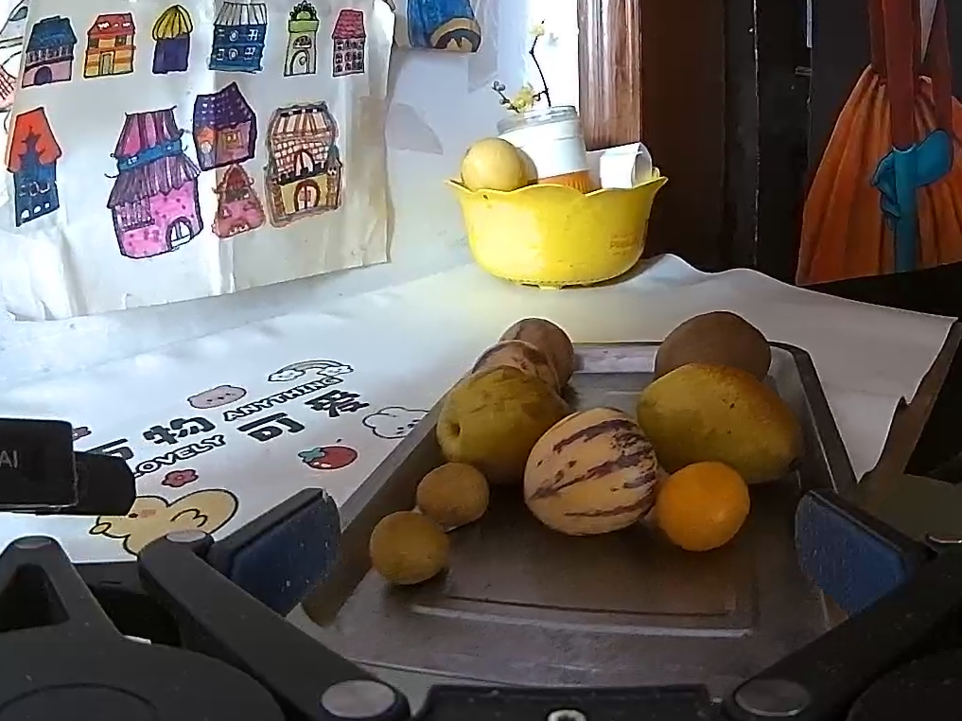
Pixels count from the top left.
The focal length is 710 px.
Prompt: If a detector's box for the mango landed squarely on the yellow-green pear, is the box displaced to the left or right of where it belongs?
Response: left

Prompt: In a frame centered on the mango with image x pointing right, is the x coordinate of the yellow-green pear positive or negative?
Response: negative

